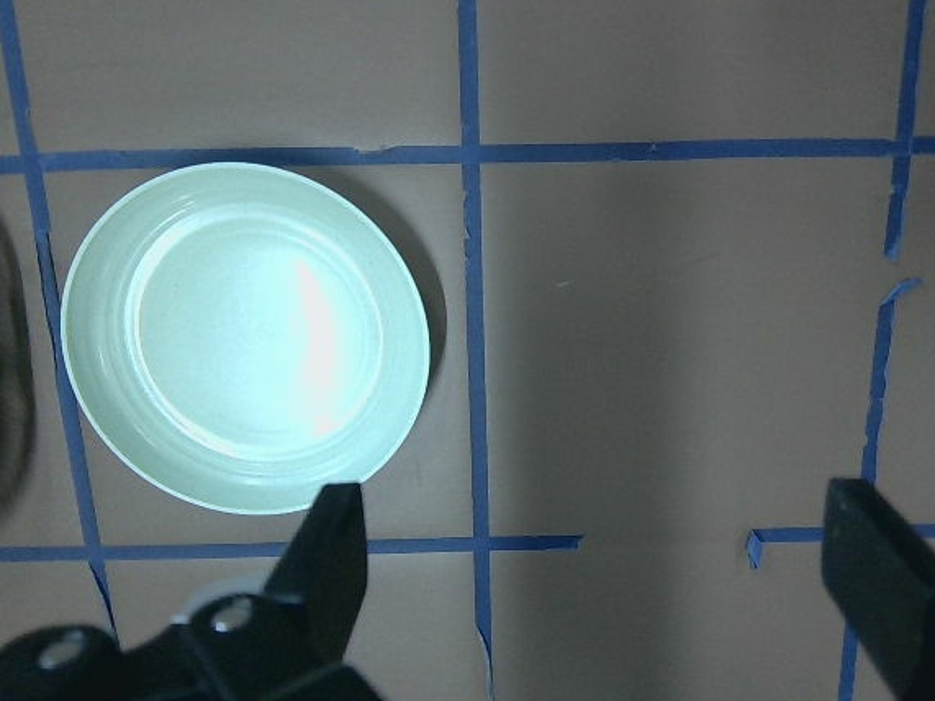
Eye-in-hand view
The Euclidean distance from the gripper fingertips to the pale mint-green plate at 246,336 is 334 mm.
